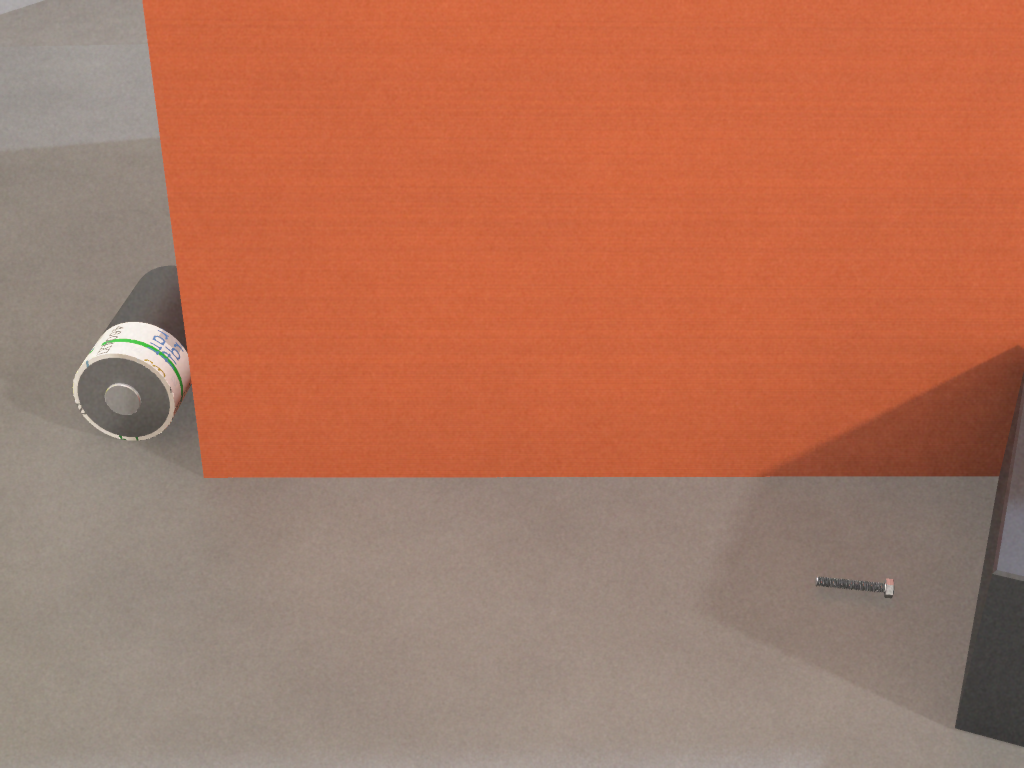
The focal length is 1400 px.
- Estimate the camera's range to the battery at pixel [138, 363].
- 44 cm
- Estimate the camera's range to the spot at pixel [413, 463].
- 43 cm
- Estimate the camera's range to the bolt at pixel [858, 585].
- 39 cm
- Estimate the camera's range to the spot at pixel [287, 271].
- 40 cm
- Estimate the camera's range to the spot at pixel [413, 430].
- 43 cm
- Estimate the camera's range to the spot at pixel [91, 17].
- 374 cm
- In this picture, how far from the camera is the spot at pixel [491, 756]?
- 34 cm
